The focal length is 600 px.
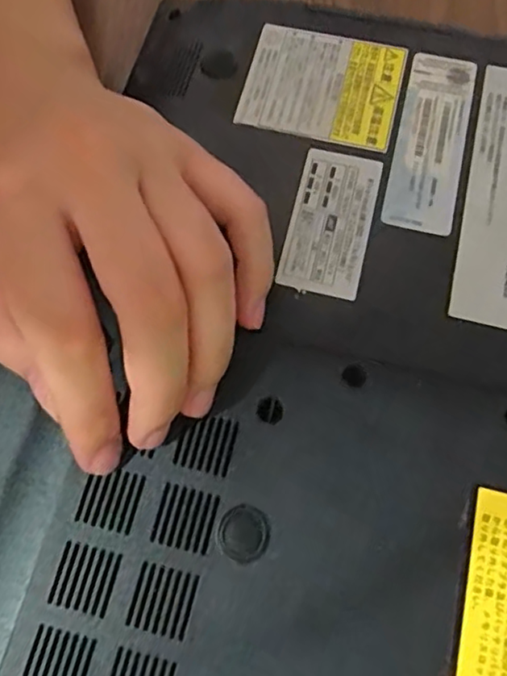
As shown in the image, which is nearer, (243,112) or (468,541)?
(468,541)

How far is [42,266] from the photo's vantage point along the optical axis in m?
0.150

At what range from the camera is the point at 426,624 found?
16.9 centimetres

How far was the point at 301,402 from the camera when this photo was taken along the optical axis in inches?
7.18

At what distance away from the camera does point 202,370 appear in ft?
0.552

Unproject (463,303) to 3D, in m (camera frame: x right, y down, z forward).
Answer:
(0.065, -0.011, 0.183)

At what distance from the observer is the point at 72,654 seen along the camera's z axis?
17.4 cm

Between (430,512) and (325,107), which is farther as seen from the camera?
(325,107)

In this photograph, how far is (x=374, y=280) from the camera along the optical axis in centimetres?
18.9

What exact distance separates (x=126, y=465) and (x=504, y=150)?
157 millimetres

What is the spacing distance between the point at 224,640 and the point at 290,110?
162mm

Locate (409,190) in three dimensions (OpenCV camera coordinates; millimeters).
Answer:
(53, -50, 194)

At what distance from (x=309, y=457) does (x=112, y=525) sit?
2.24 inches

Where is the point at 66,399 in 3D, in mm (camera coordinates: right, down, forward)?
(-46, 14, 159)

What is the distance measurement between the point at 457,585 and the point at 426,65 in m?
0.166

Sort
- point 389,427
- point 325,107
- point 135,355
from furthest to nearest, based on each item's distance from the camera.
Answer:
point 325,107 > point 389,427 > point 135,355

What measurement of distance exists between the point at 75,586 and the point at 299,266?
108 mm

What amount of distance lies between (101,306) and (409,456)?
95 millimetres

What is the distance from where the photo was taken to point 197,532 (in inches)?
7.02

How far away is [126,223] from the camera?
0.152m

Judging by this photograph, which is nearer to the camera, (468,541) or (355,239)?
(468,541)

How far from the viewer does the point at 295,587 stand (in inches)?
6.88

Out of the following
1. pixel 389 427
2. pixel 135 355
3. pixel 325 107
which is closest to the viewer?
pixel 135 355
